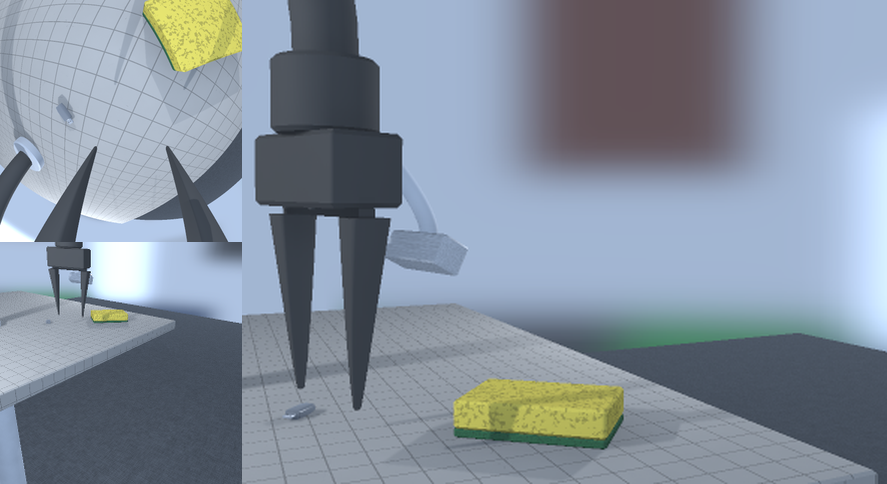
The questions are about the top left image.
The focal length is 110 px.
What's the spatial distance between the plug at <64, 113> and the sponge at <194, 31>?
(A) 163 mm
(B) 284 mm
(C) 94 mm
(D) 54 mm
A
Find which of the sponge at <194, 31> and the plug at <64, 113> lies farther from the camera.
(A) the plug
(B) the sponge
A
does point <63, 107> exceed 66 mm in distance from the camera
(A) Yes
(B) No
A
camera to point <163, 149> longer than camera to point <178, 109>?
(A) Yes
(B) No
A
